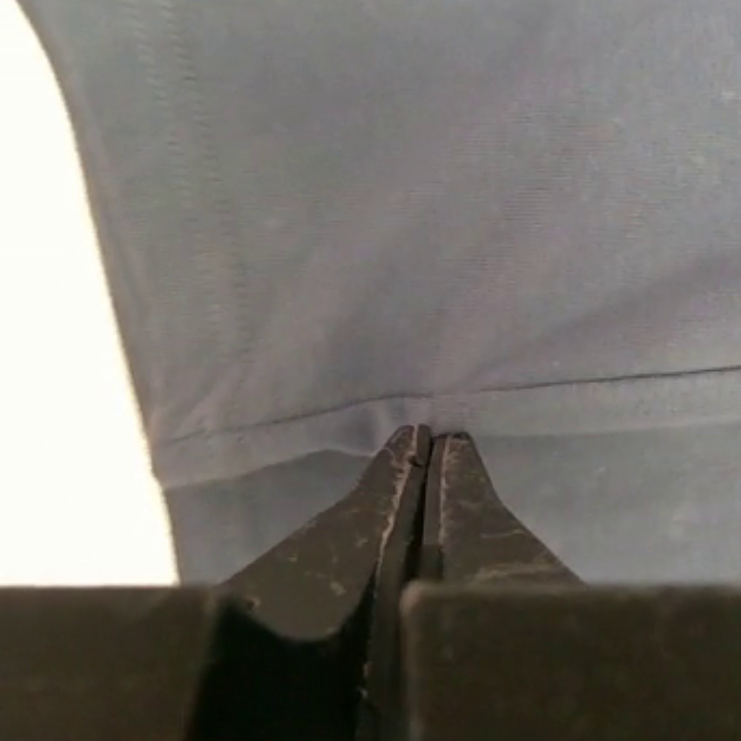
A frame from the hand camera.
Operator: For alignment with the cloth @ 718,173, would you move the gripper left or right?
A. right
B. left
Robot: A
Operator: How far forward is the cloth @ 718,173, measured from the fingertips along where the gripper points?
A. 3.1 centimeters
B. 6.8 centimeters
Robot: A
